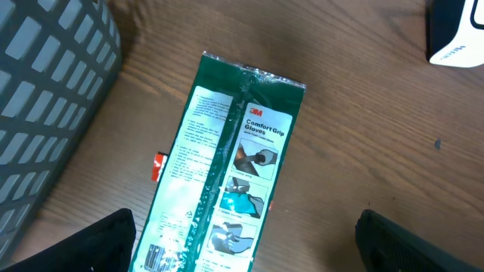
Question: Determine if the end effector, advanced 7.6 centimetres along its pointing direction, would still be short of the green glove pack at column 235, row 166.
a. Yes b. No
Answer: a

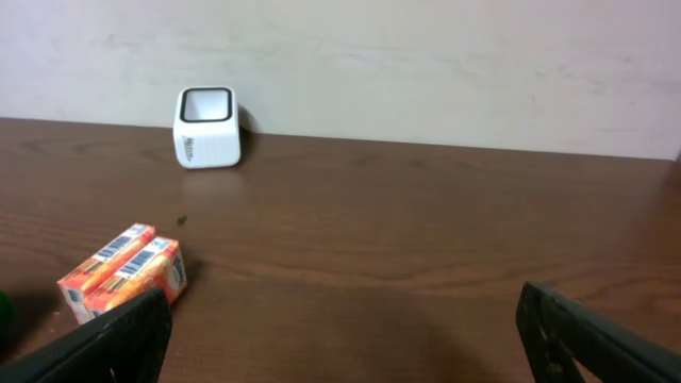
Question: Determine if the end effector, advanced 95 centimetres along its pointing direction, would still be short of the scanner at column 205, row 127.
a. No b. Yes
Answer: a

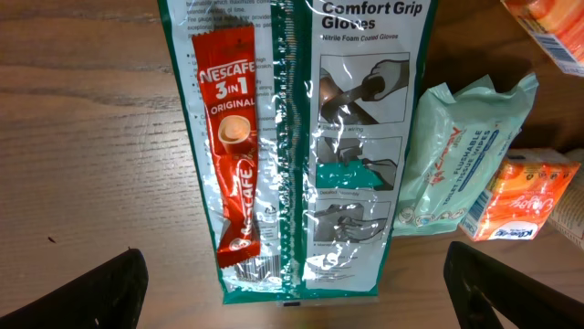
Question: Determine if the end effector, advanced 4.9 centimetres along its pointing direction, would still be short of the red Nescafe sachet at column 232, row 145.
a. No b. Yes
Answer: b

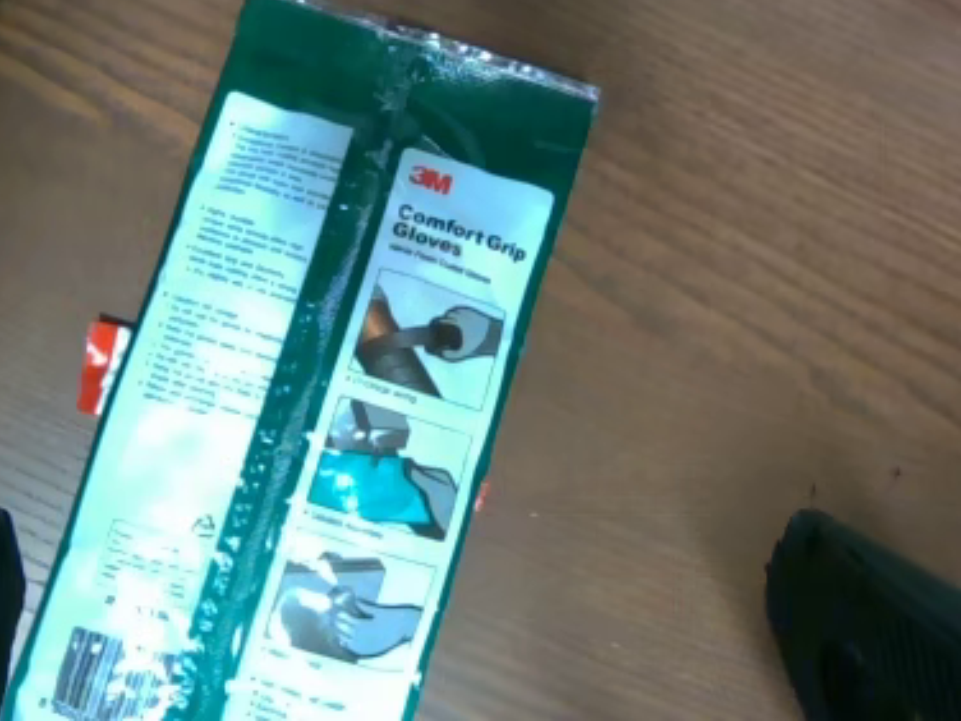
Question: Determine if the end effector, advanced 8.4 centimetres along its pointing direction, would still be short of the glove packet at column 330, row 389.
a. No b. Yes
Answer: b

